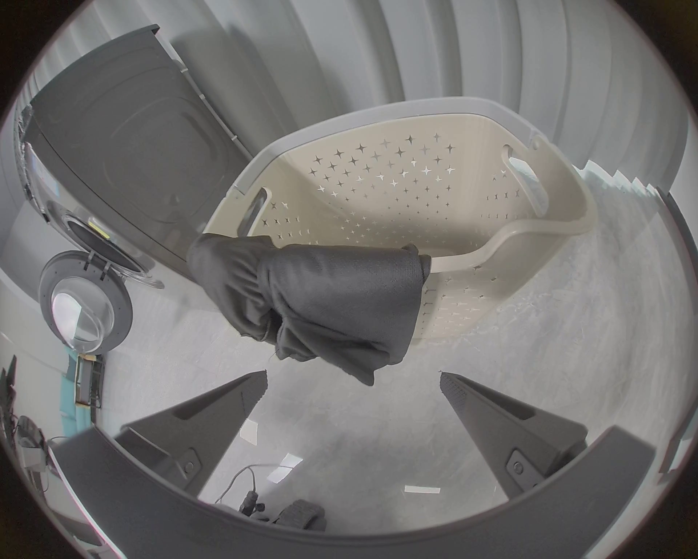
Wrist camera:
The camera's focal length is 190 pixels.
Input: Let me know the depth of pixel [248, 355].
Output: 51.4 centimetres.
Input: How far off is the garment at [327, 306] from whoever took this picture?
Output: 14.6 centimetres.
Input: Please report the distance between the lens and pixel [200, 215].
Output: 34.6 centimetres.
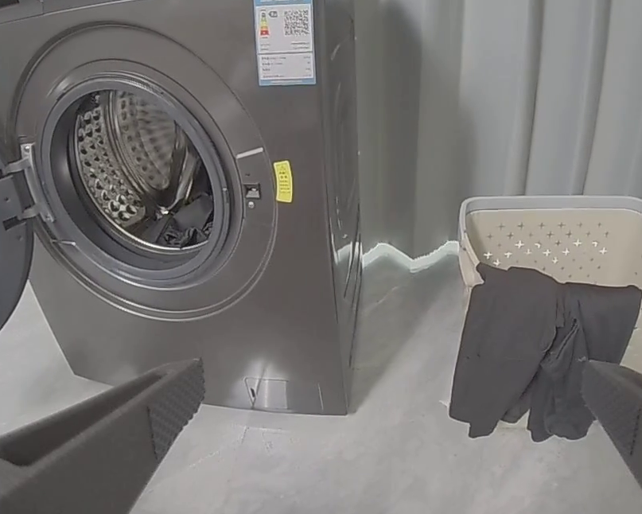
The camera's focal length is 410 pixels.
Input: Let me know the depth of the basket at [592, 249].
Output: 71.9 centimetres.
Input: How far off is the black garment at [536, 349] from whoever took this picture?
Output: 50.0 centimetres.
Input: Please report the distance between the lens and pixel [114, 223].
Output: 71.1 centimetres.
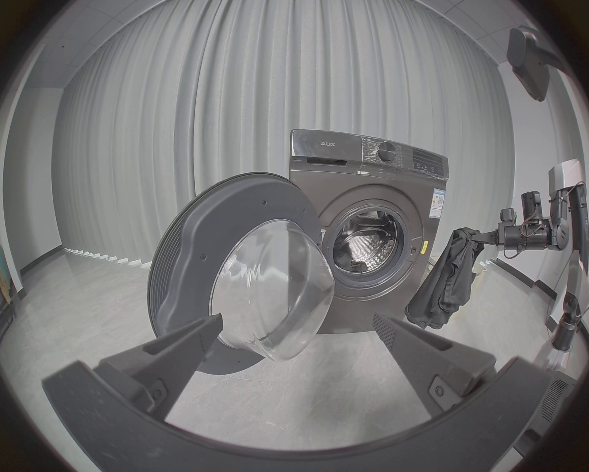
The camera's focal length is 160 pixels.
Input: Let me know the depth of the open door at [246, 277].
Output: 23.2 centimetres.
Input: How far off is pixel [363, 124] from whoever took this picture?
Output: 86.9 centimetres.
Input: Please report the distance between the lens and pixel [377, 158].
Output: 42.7 centimetres.
